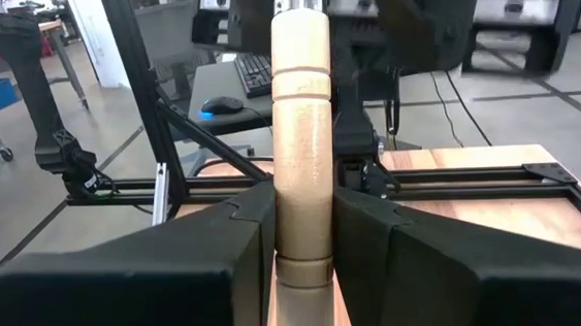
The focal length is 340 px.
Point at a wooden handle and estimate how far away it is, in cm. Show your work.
Location: (302, 238)
Edge pixels: (274, 158), (333, 156)
Size in the image = sqrt((333 - 274)**2 + (158 - 156)**2) = 59 px
Physical size ~ 1.7 cm
Depth = focal length * physical size / size in the image = 340 * 1.7 / 59 = 9.8 cm
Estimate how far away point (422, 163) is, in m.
0.72
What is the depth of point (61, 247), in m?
1.88
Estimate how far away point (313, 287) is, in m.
0.09
